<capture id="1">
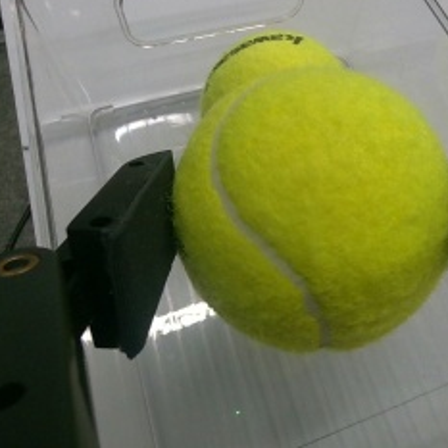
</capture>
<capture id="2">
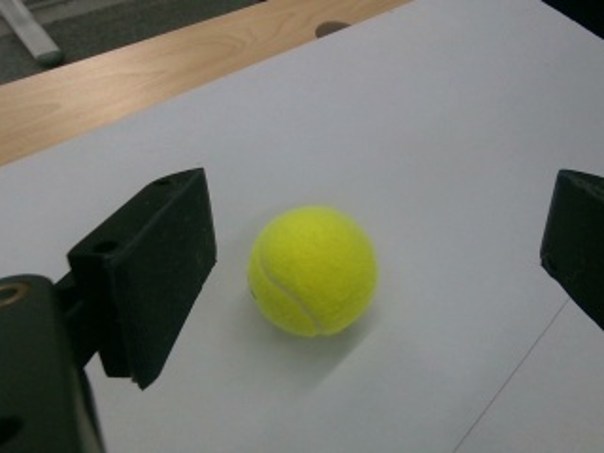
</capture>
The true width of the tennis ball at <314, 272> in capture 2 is six centimetres.
